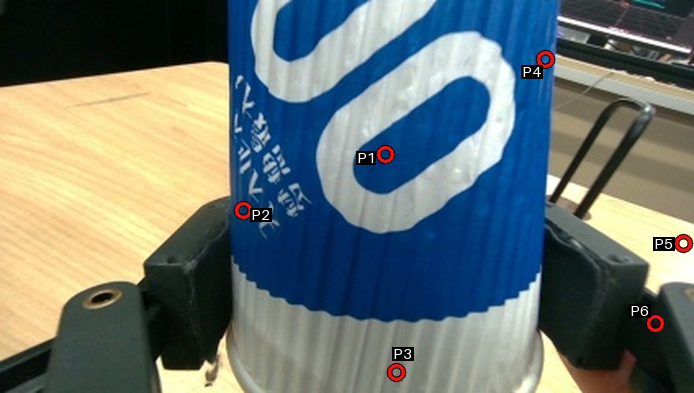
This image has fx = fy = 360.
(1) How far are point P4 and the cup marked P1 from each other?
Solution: Around 30 mm.
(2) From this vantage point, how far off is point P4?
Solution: Around 56 mm.
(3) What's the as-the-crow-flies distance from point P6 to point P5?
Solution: Around 425 mm.
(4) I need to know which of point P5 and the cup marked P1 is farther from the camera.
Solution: Point P5.
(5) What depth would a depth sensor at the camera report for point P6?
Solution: Around 60 mm.
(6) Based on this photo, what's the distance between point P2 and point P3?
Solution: Around 39 mm.
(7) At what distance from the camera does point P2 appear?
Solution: Around 65 mm.
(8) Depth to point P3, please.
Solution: Around 61 mm.
